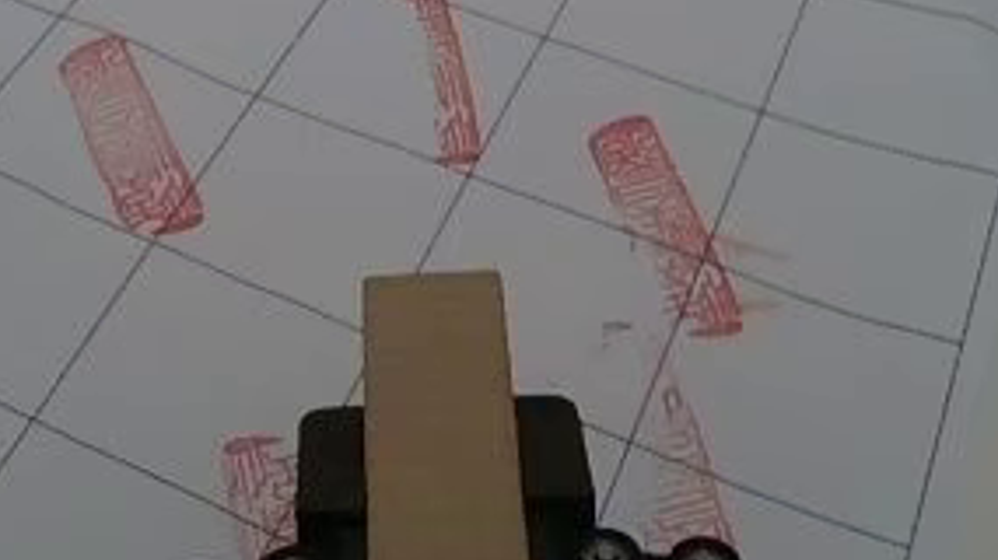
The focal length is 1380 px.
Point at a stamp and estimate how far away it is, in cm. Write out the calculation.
Pixel: (442, 463)
Edge pixels: (361, 498), (526, 492)
Apparent size = sqrt((526 - 361)^2 + (498 - 492)^2) = 165 px
Physical size: about 1.8 cm
Distance = focal length * physical size / apparent size = 1380 * 1.8 / 165 = 15.1 cm
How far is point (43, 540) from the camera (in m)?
0.184
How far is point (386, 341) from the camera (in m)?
0.164
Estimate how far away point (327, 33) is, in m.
0.231
